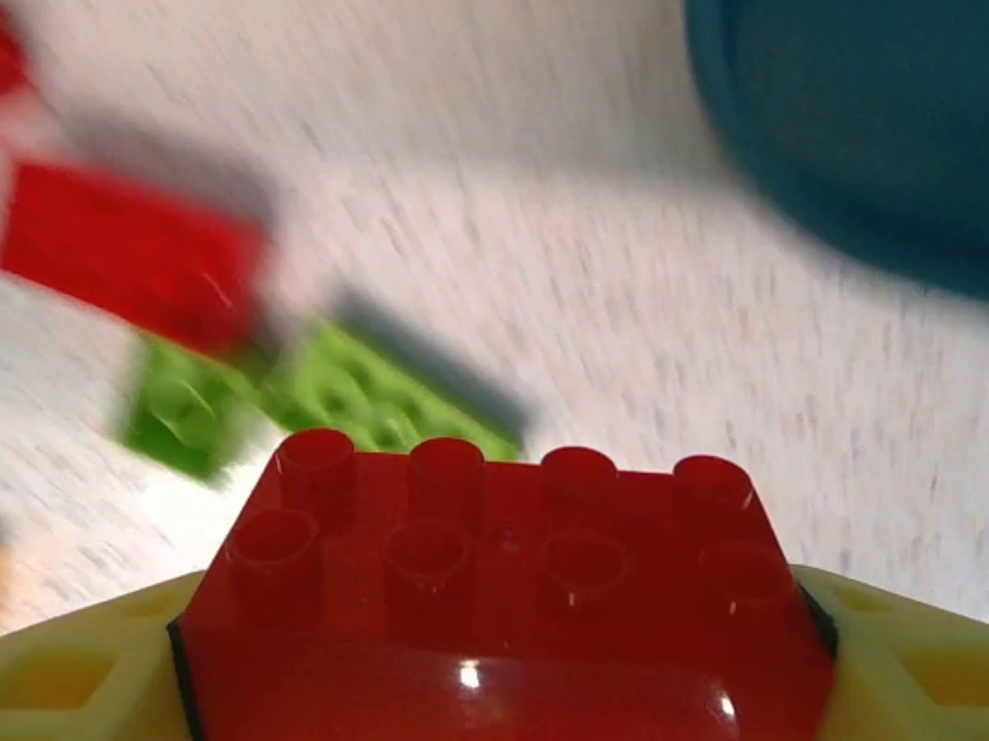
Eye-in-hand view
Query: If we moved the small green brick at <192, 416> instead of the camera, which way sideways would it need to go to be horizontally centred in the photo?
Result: Right
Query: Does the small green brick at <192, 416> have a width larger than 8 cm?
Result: No
